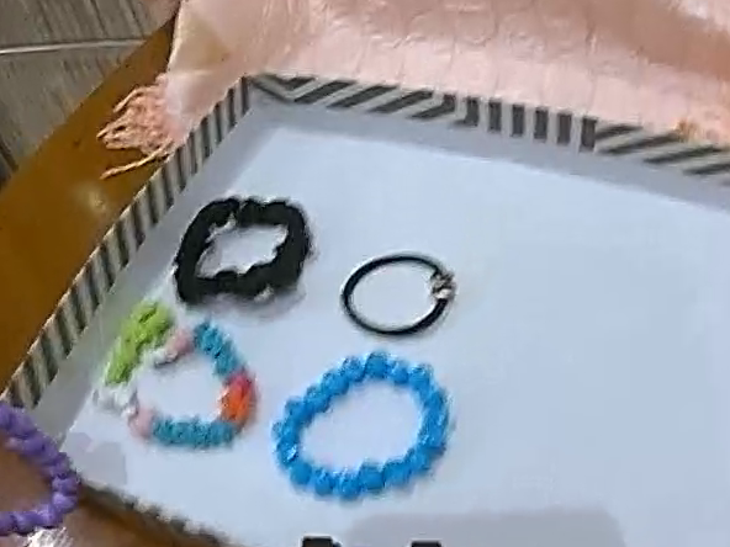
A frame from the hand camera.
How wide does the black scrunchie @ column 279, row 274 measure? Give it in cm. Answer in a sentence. The physical width of the black scrunchie @ column 279, row 274 comes out to 6.1 cm.
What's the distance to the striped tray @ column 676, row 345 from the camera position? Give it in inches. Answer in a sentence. The z-distance from the camera to the striped tray @ column 676, row 345 is 11.0 in.
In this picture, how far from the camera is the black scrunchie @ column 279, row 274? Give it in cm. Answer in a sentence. The black scrunchie @ column 279, row 274 is at a depth of 31.6 cm.
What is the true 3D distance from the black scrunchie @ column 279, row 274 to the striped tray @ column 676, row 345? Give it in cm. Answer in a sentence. The actual distance between the black scrunchie @ column 279, row 274 and the striped tray @ column 676, row 345 is close to 16.5 cm.
